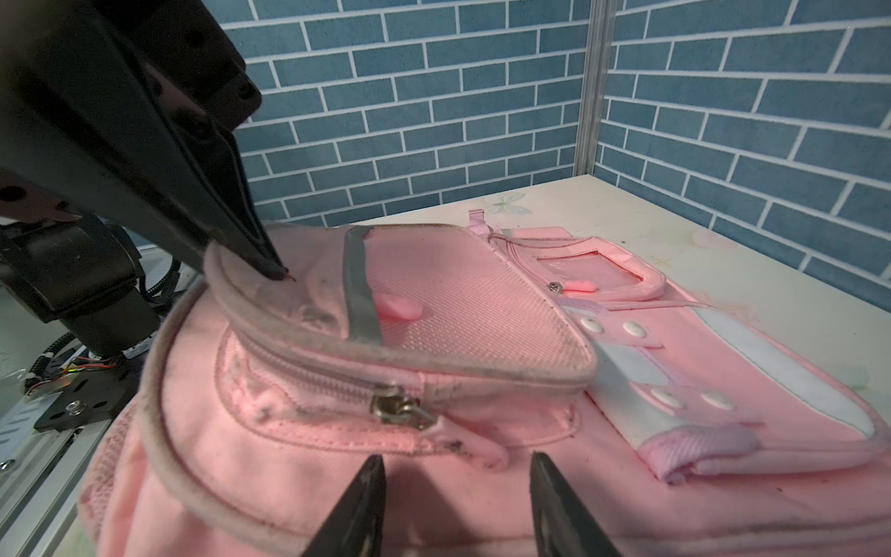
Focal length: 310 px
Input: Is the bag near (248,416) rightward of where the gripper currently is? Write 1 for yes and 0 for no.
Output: 0
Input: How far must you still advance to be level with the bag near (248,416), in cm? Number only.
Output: 1.1
